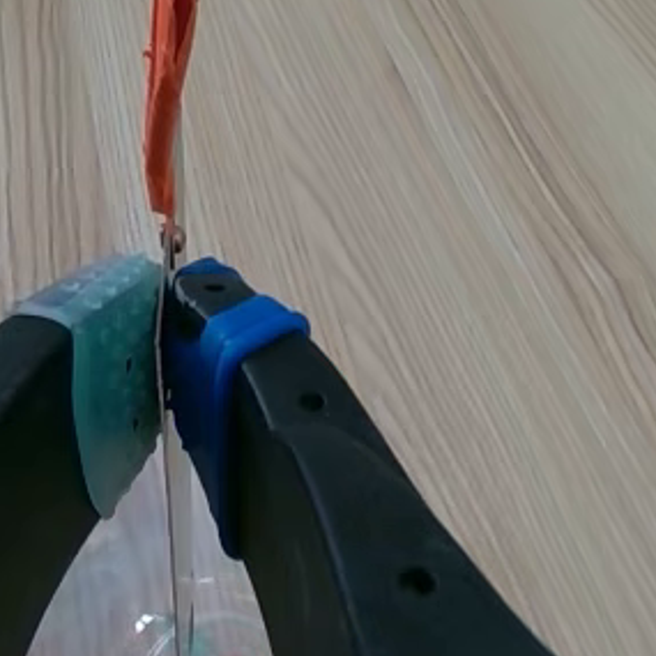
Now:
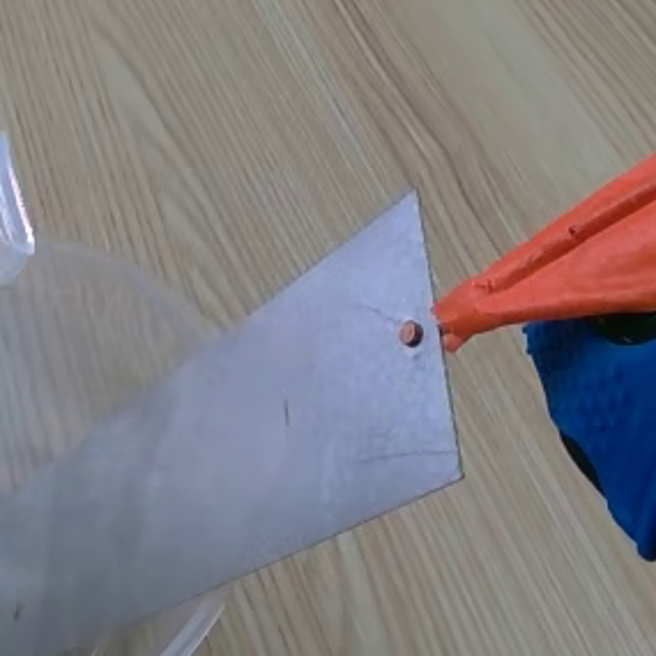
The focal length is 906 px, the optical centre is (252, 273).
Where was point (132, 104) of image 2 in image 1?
[322, 240]
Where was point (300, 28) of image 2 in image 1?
[476, 163]
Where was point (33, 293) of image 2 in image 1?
hidden
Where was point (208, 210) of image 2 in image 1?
[390, 341]
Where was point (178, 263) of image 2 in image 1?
[363, 391]
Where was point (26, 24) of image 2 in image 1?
[230, 166]
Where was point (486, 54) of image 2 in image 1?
out of view
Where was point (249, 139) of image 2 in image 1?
[428, 272]
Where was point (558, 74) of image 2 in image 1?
out of view
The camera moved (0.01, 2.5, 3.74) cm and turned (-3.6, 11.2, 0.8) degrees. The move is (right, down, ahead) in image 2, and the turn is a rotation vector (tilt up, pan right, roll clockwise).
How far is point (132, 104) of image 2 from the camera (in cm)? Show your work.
In image 1: (322, 240)
Lens distortion: small
With the camera's turn undone = (322, 240) rotated by (3.6, -11.2, -0.8) degrees = (143, 183)
Parallax in y = 183 - 104 = 79 px
Pixels from centre = 183 - 273 = -90 px
Depth = (focal length * move down - pixels from centre * move ahead) / parallax = (906 * 2.5 - (-90) * 3.74) / 79 = (2265 - (-336.6)) / 79 = 2601.6 / 79 = 32.9 cm
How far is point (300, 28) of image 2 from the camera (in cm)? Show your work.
In image 1: (476, 163)
Lens distortion: small
With the camera's turn undone = (476, 163) rotated by (3.6, -11.2, -0.8) degrees = (294, 107)
Parallax in y = 107 - 28 = 79 px
Pixels from centre = 107 - 273 = -166 px
Depth = (focal length * move down - pixels from centre * move ahead) / parallax = (906 * 2.5 - (-166) * 3.74) / 79 = (2265 - (-620.84)) / 79 = 2885.84 / 79 = 36.5 cm
